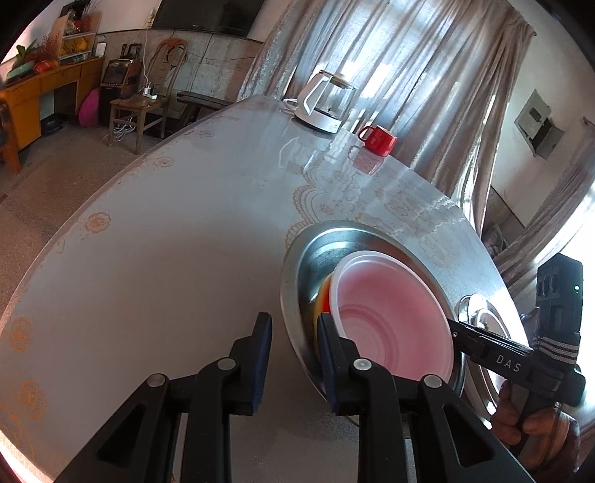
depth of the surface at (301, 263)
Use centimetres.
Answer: approx. 13.9 cm
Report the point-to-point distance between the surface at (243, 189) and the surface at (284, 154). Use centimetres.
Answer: approx. 15.2 cm
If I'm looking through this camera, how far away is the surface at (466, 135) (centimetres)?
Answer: approx. 137.3 cm
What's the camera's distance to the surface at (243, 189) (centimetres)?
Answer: approx. 25.8 cm
